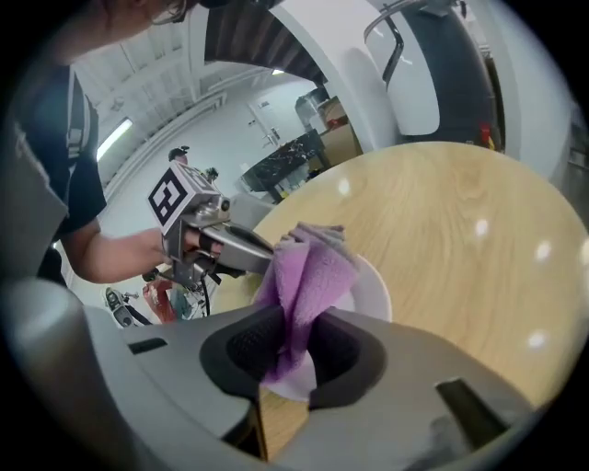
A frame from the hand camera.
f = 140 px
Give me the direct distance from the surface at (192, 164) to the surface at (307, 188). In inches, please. 135.2 inches
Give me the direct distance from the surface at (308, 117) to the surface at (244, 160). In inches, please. 74.3 inches
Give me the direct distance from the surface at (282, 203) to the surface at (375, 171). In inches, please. 10.2 inches
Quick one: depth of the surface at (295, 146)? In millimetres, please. 717 millimetres
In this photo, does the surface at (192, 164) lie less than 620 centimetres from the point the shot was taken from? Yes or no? yes
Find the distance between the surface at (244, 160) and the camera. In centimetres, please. 298.4 centimetres
